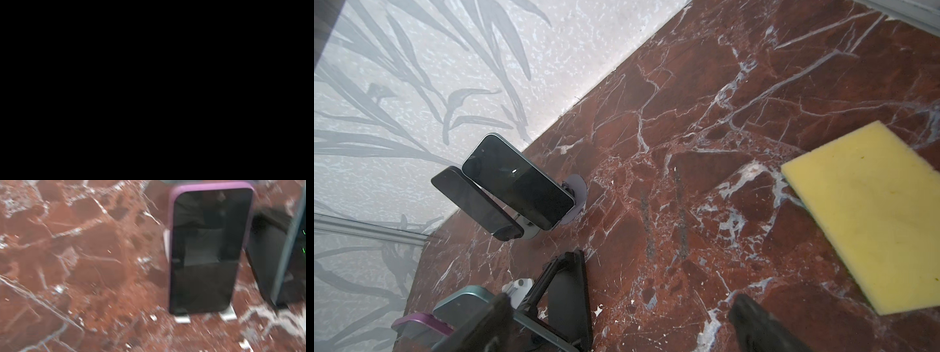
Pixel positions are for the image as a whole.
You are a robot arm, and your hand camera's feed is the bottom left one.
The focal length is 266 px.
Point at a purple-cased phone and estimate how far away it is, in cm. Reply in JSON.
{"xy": [207, 249], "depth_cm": 24.9}
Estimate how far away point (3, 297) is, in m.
0.34
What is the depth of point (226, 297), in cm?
28.5
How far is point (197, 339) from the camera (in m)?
0.31
